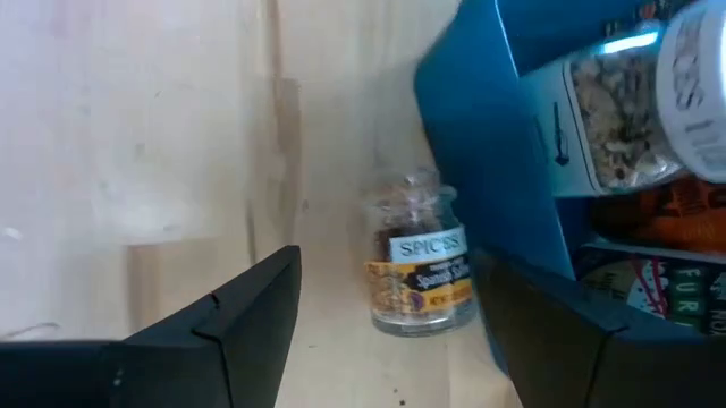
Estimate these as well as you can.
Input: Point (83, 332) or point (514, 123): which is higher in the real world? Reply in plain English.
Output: It's point (514, 123).
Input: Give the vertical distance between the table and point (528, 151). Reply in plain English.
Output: Its height is 6.3 cm.
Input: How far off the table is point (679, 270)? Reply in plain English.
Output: It's 6.6 cm up.
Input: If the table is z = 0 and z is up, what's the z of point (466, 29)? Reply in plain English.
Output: Its height is 5.1 cm.
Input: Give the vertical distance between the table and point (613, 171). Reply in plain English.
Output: Its height is 8.1 cm.
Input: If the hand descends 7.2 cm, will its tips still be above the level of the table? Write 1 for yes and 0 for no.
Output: 0
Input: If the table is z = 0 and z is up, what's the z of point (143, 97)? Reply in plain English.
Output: It's 0.0 cm up.
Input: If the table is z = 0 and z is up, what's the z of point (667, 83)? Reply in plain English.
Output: It's 10.1 cm up.
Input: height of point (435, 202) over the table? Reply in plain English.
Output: Its height is 3.6 cm.
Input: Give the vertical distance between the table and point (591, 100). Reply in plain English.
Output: Its height is 8.2 cm.
